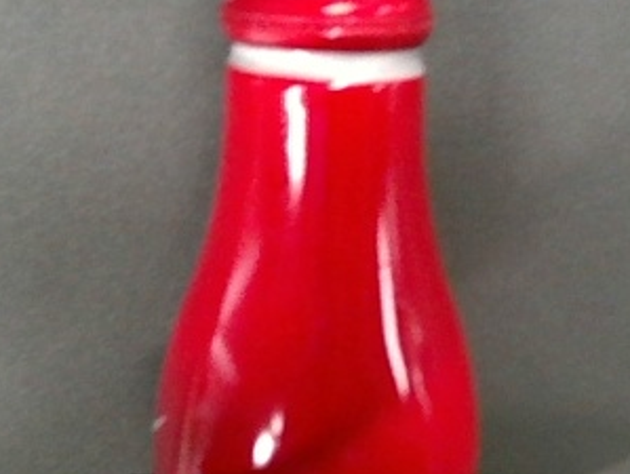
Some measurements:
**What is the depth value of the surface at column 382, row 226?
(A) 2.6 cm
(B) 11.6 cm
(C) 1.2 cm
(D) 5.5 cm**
(B)

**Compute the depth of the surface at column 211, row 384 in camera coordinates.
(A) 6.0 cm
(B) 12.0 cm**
(B)

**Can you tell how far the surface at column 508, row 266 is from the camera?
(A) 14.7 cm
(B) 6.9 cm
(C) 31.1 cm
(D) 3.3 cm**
(A)

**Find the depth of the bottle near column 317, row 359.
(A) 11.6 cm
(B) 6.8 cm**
(A)

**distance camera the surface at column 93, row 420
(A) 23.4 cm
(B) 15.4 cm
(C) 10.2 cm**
(B)

